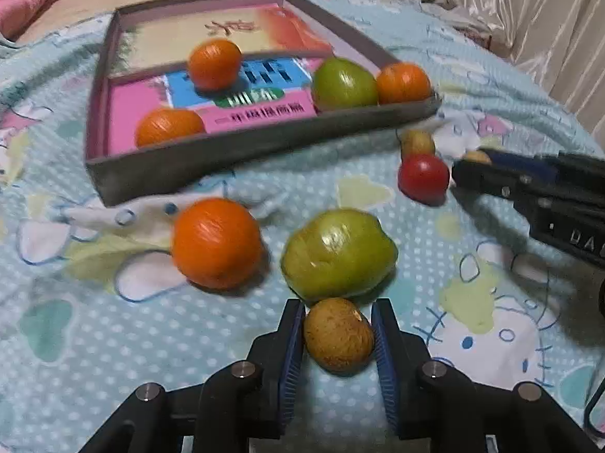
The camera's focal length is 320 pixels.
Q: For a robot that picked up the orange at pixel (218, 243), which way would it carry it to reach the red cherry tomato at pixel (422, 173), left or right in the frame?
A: right
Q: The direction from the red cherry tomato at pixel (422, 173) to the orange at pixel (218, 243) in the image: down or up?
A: down
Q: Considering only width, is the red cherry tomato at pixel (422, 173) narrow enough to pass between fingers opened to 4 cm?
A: Yes.
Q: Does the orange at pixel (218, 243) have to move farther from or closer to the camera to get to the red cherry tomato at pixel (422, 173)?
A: farther
